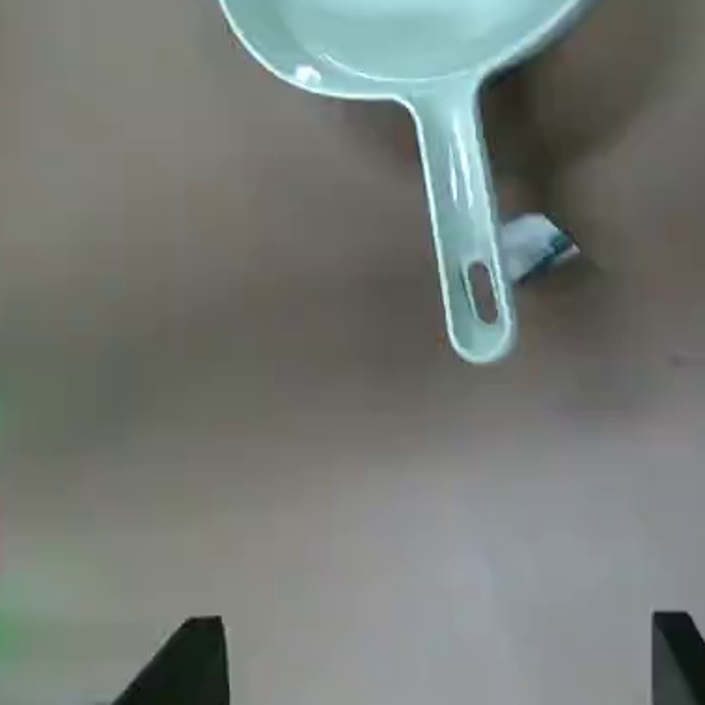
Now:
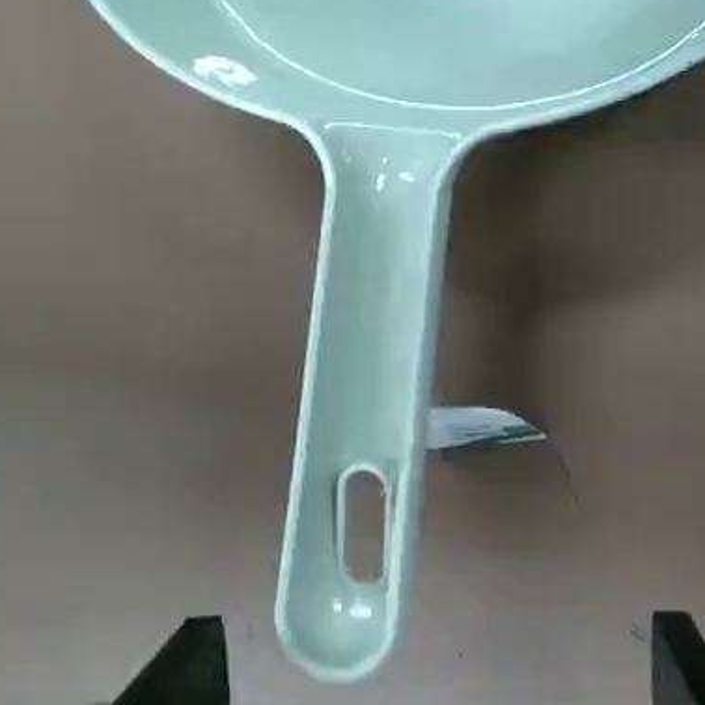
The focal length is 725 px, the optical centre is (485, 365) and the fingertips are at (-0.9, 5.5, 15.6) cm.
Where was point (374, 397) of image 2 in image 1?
[469, 223]
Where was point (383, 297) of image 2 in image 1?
[460, 174]
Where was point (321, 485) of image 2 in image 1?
[456, 277]
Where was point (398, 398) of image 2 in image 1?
[481, 218]
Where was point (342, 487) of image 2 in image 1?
[466, 274]
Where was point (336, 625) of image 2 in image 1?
[480, 342]
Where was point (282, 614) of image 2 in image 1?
[454, 341]
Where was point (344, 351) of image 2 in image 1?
[447, 204]
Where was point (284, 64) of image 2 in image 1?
[370, 79]
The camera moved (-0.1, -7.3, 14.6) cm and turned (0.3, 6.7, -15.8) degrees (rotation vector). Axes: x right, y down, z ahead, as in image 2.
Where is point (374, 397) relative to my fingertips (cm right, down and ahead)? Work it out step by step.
Same point in image 1: (469, 223)
Lens distortion: small
Corrected for the turn = (469, 223) rotated by (-0.3, -6.7, 15.8) degrees = (424, 215)
Disparity in y = 215 − 397 = -182 px
Pixels from centre = 215 − 365 = -150 px
Depth = (focal length × move down − pixels from centre × move ahead) ÷ disparity = (725 × (-7.3) − (-150) × 14.6) ÷ (-182) = (-5292.5 − (-2190)) ÷ (-182) = -3102.5 ÷ (-182) = 17.0 cm
Right of the camera = (x − centre x) × depth ÷ focal length = (374 − 485) × 17.0 ÷ 725 = -2.6 cm
Down from the camera = (y − centre y) × depth ÷ focal length = (397 − 365) × 17.0 ÷ 725 = 0.8 cm
Offset = (right, down, depth) − fingertips = (-2.6, 0.8, 17.0) − (-0.9, 5.5, 15.6) = (-1.7, -4.7, 1.4) cm
Is that point where the fingertips would close? no
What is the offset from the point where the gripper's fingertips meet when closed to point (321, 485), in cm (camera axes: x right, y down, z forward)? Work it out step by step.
Same point in image 1: (456, 277)
Lens distortion: small
Corrected for the turn = (456, 277) rotated by (-0.3, -6.7, 15.8) degrees = (396, 264)
Disparity in y = 264 − 485 = -221 px
Pixels from centre = 264 − 365 = -101 px
Depth = (focal length × move down − pixels from centre × move ahead) ÷ disparity = (725 × (-7.3) − (-101) × 14.6) ÷ (-221) = (-5292.5 − (-1474.6)) ÷ (-221) = -3817.9 ÷ (-221) = 17.3 cm
Right of the camera = (x − centre x) × depth ÷ focal length = (321 − 485) × 17.3 ÷ 725 = -3.9 cm
Down from the camera = (y − centre y) × depth ÷ focal length = (485 − 365) × 17.3 ÷ 725 = 2.9 cm
Offset = (right, down, depth) − fingertips = (-3.9, 2.9, 17.3) − (-0.9, 5.5, 15.6) = (-3.0, -2.6, 1.7) cm
Is that point where the fingertips would close? no
